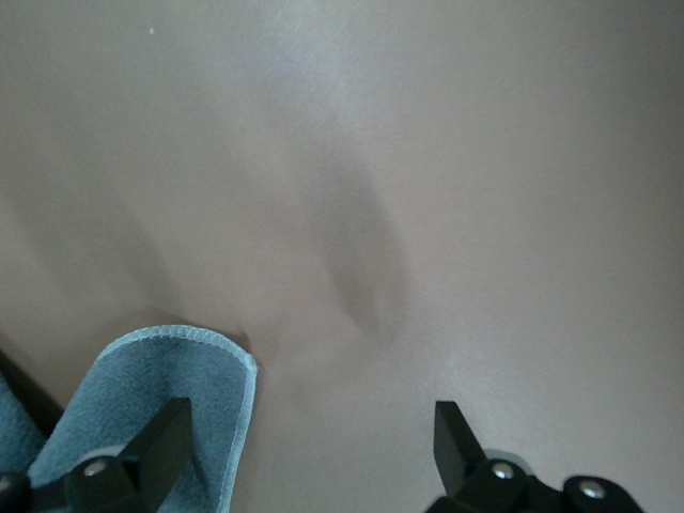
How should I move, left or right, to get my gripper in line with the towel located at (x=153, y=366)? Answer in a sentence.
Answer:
Pretty sure it's left.
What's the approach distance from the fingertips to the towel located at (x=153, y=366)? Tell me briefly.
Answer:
1 inch ahead.
